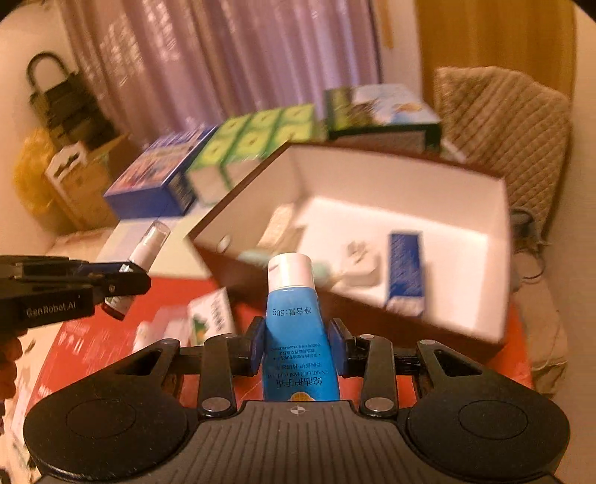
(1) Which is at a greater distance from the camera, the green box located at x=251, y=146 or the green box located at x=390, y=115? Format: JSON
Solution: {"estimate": "green box located at x=251, y=146"}
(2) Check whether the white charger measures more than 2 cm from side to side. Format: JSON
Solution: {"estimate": true}
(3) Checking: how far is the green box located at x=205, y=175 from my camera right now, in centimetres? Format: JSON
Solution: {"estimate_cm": 50.1}
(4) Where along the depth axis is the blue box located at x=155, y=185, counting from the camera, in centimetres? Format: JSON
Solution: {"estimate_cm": 50.3}
